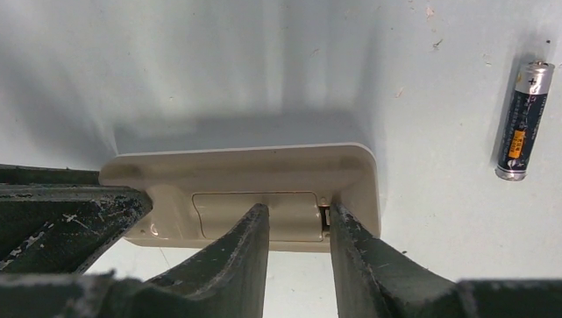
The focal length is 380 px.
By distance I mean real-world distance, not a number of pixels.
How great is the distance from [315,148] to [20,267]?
0.119 meters

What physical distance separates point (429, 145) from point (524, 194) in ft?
0.140

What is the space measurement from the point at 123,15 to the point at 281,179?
97 mm

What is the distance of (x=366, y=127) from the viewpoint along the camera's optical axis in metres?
0.153

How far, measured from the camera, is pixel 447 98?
0.138 metres

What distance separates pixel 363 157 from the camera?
0.145m

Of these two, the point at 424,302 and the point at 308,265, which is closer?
the point at 424,302

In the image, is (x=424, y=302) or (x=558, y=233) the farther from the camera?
(x=558, y=233)

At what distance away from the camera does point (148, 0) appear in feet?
0.519

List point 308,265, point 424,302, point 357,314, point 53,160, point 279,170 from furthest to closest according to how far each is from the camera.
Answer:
1. point 53,160
2. point 308,265
3. point 279,170
4. point 357,314
5. point 424,302

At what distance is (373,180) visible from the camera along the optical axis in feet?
0.473

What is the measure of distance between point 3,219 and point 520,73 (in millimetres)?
186

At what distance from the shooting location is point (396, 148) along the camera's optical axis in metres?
0.152

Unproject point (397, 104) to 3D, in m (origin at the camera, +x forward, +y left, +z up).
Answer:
(0.145, -0.045, 0.021)

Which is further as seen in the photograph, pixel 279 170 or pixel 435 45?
pixel 279 170

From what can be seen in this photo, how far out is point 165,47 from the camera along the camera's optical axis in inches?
6.49

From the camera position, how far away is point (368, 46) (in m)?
0.139

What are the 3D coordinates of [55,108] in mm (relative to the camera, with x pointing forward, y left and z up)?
(198, 115, 26)

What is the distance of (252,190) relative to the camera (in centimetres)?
15.7

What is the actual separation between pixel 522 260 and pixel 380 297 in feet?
0.433

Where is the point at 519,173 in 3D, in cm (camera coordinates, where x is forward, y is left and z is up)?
(13.3, -8.8, -0.5)

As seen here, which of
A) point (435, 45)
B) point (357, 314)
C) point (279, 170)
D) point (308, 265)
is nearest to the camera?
point (357, 314)

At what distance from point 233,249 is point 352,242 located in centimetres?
3.1
